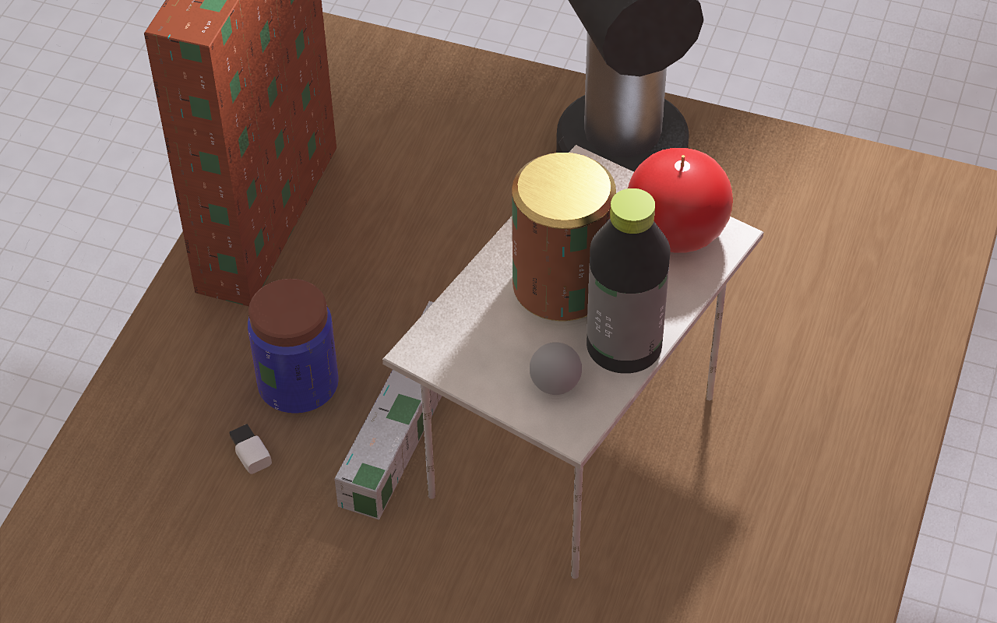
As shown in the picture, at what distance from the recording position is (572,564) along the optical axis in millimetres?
1531

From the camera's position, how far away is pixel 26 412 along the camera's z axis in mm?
2631

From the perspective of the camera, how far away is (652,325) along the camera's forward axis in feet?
4.58

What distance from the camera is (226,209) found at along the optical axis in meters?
1.64

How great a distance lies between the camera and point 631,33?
1652 mm

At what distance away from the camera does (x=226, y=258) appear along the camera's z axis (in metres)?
1.69

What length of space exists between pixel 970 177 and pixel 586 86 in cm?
36.8

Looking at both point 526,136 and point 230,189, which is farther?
point 526,136

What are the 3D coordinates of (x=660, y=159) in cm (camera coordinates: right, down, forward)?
(12.0, -11.3, 147.0)

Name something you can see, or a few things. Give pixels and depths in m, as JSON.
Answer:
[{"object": "bottle", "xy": [628, 286], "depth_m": 1.356}, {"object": "box", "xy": [241, 129], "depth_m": 1.600}]

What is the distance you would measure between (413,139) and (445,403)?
314mm

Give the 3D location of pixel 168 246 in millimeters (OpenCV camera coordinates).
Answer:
(-471, -93, 2819)

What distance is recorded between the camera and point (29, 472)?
2.57 m

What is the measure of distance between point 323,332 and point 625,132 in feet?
1.17

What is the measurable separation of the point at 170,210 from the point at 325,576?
1403mm

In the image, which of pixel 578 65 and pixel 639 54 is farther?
pixel 578 65

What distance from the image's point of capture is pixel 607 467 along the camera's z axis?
1.61m

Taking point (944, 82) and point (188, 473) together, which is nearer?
point (188, 473)
